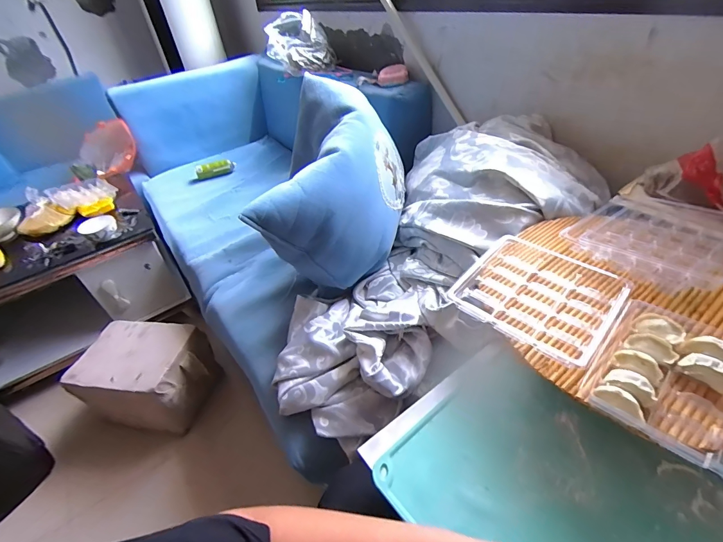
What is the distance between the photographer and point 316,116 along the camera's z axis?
1.03 m

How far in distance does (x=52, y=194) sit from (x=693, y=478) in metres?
1.95

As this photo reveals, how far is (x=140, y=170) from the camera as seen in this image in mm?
1847

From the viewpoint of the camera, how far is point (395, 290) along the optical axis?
914 millimetres

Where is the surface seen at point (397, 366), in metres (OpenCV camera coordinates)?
(0.075, 0.196, 0.758)

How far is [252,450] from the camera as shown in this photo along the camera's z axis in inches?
50.27

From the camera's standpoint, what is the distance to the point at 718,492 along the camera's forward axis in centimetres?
46.4

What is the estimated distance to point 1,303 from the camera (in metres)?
1.27

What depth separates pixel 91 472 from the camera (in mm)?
1157

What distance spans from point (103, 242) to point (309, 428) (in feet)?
3.42

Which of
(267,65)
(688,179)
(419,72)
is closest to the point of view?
(688,179)

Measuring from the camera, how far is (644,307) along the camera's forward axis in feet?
1.77

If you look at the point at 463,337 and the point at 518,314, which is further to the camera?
the point at 463,337

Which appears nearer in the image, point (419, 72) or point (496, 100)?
point (496, 100)

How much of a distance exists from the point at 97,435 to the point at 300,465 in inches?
34.14

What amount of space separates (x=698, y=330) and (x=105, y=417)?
4.942ft

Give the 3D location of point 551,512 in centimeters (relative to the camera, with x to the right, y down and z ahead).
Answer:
(24.3, 30.9, 47.1)

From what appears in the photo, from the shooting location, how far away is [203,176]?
1727mm

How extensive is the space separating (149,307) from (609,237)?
1.69 meters

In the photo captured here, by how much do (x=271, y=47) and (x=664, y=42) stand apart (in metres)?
1.36

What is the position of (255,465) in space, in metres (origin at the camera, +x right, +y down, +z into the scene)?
(-0.365, 0.671, 1.274)

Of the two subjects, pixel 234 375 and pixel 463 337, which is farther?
pixel 234 375

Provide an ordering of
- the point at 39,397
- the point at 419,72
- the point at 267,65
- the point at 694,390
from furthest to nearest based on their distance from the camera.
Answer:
1. the point at 267,65
2. the point at 39,397
3. the point at 419,72
4. the point at 694,390
